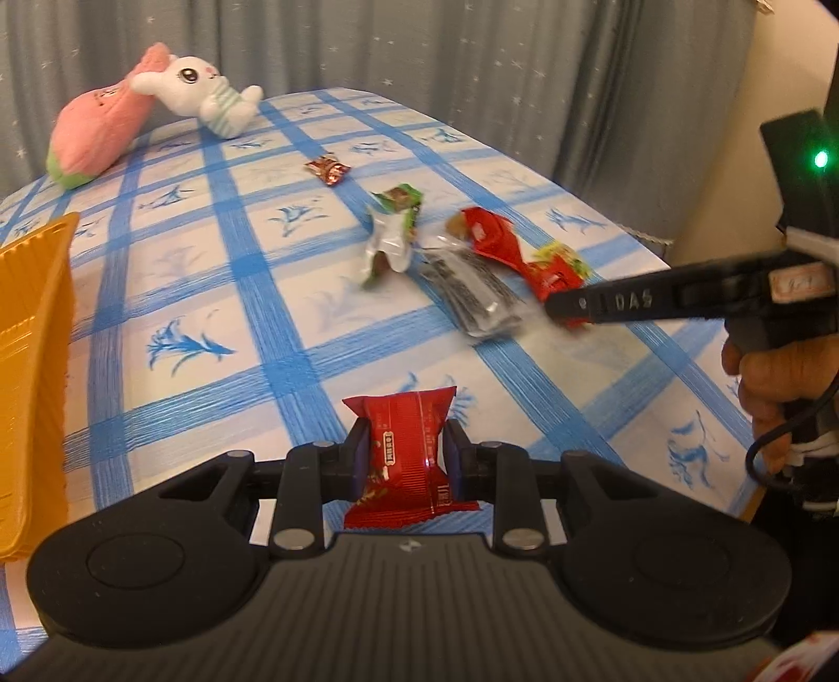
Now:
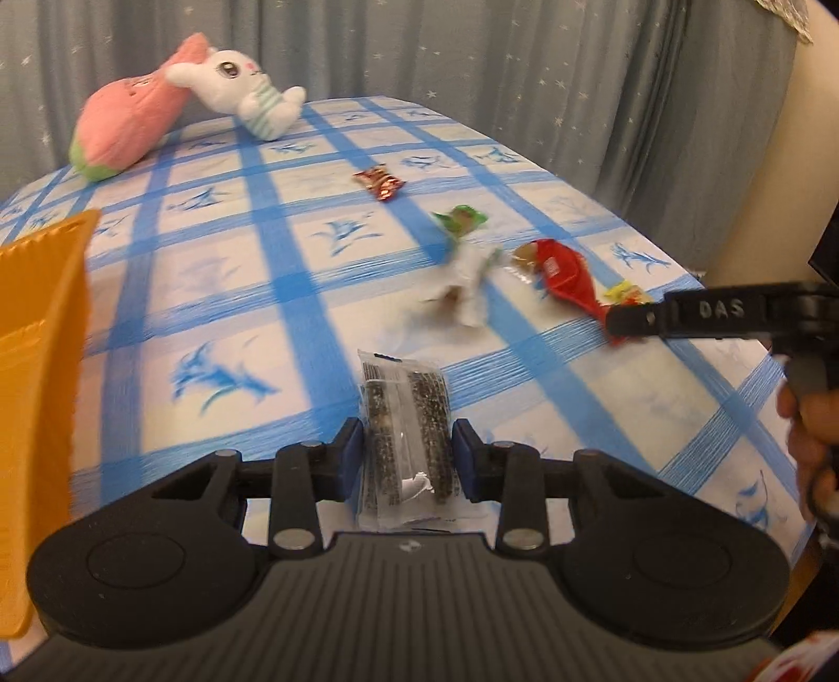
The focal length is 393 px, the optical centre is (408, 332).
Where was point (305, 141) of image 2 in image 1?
[263, 136]
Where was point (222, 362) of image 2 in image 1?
[189, 333]
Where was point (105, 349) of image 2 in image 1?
[90, 332]
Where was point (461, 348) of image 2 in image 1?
[391, 306]
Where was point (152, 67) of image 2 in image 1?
[118, 76]
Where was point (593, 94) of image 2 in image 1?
[550, 71]
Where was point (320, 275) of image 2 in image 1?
[272, 254]
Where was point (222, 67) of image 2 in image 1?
[182, 73]
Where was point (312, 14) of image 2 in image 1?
[267, 14]
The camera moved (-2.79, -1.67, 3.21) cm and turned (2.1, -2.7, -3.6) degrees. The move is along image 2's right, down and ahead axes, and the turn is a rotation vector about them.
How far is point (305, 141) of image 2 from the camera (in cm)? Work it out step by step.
Same point in image 1: (263, 136)
Lens distortion: too large to triangulate
Estimated depth ≈ 46.1 cm
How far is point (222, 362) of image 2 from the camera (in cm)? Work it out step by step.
Same point in image 1: (189, 333)
Lens distortion: too large to triangulate
Estimated depth ≈ 20.3 cm
